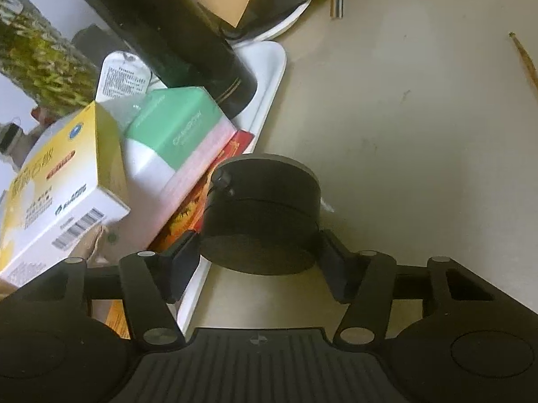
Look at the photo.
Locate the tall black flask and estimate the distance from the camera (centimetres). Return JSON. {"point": [145, 11], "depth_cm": 21.8}
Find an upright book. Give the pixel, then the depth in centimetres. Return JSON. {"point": null, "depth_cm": null}
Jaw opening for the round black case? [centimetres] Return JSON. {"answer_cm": 5.0}
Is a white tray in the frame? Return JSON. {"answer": true}
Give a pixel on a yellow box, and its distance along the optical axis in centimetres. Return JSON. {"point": [60, 195], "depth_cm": 17.2}
